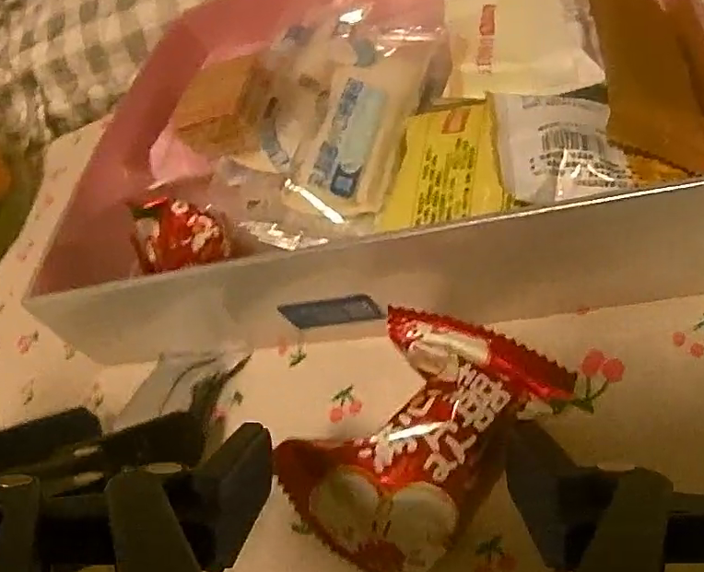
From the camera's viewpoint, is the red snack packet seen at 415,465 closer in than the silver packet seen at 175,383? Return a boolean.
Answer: true
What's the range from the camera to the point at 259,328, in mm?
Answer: 229 mm
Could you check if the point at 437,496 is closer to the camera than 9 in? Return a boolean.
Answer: true
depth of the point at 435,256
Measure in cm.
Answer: 18.2 cm
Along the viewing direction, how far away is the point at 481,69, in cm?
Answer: 23.3 cm
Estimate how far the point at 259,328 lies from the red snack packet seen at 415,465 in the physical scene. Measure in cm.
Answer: 10.6 cm
